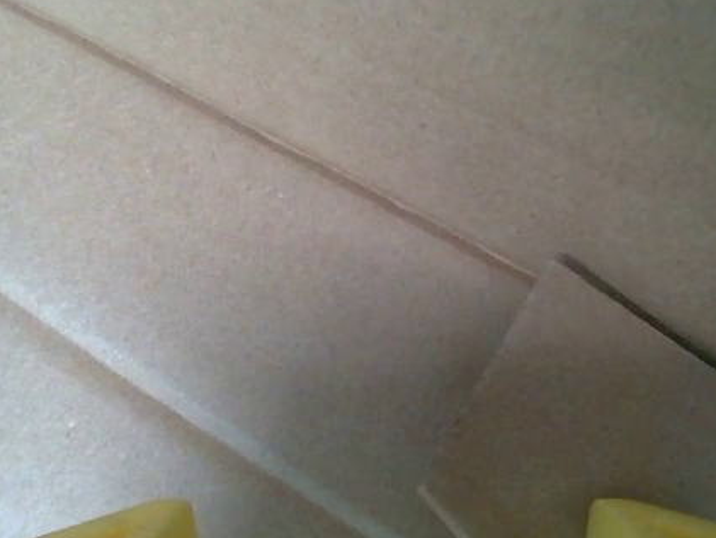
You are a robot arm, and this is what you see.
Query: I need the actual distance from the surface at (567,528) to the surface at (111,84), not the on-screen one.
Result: Roughly 0.118 m
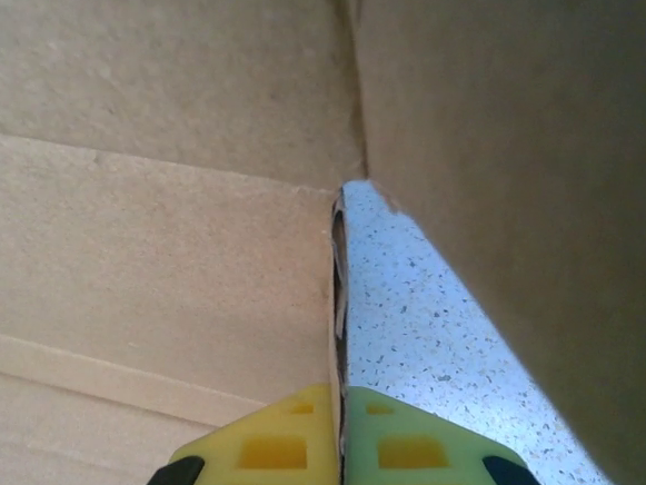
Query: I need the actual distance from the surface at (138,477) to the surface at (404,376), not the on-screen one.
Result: Roughly 0.152 m
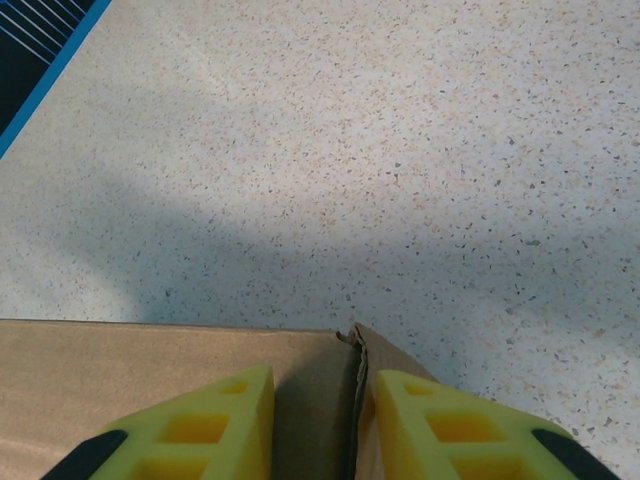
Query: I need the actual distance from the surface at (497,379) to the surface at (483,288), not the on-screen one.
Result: Roughly 0.052 m
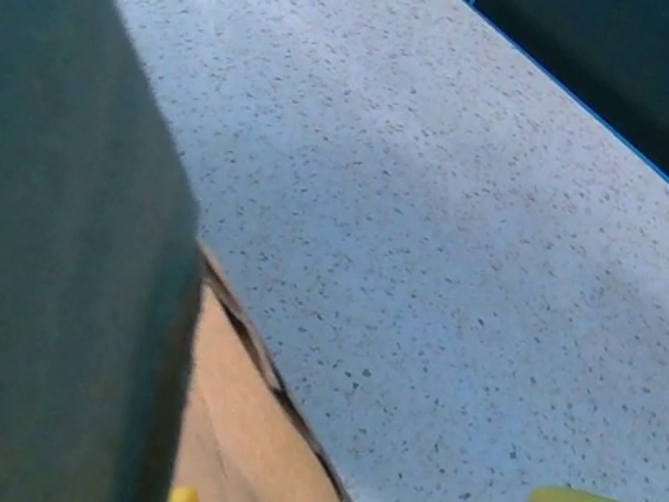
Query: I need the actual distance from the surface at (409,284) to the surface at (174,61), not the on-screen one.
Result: Roughly 0.218 m
